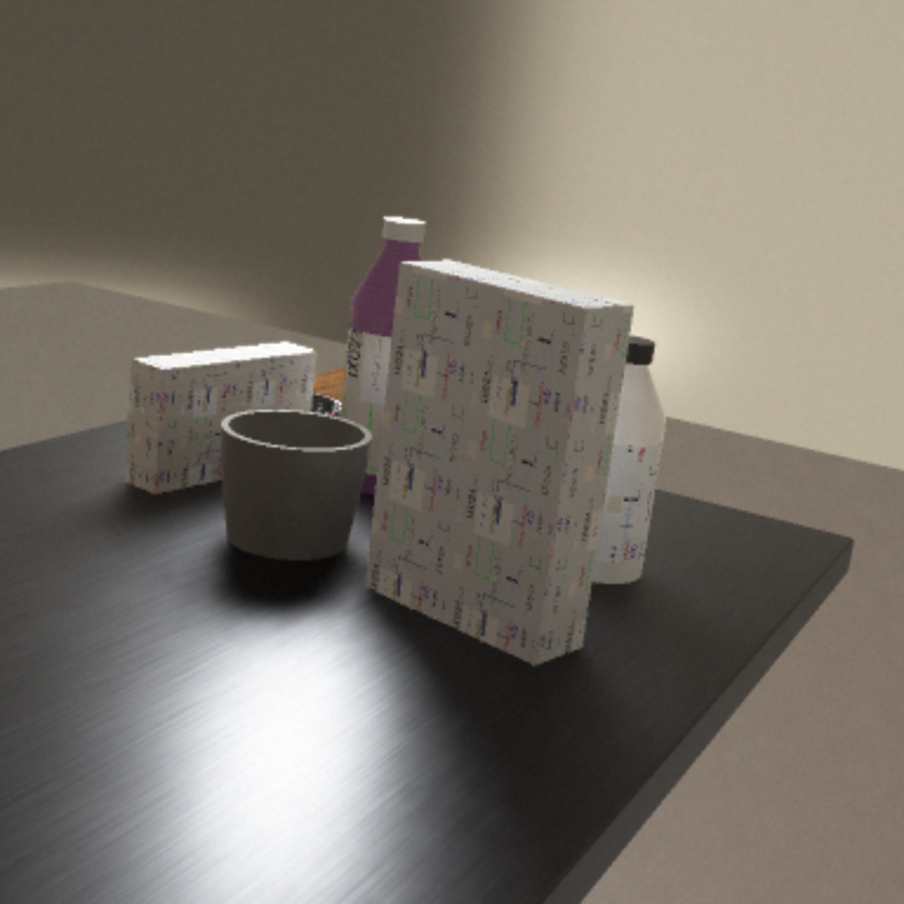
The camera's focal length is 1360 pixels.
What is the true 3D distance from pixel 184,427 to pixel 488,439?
~29.3 centimetres

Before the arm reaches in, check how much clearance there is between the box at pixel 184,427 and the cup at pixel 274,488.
~6.6 centimetres

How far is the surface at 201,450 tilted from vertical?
~0°

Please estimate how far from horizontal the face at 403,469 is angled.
~90°

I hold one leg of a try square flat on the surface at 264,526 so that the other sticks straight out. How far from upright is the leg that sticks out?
~81°

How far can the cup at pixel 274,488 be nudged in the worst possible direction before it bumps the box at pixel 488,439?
~4.2 centimetres

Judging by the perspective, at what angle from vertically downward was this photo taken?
~75°

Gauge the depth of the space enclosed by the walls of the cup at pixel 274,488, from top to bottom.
~7.2 centimetres

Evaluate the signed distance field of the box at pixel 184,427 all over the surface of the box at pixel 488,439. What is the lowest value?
~20.2 centimetres

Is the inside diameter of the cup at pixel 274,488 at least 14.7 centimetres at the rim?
No

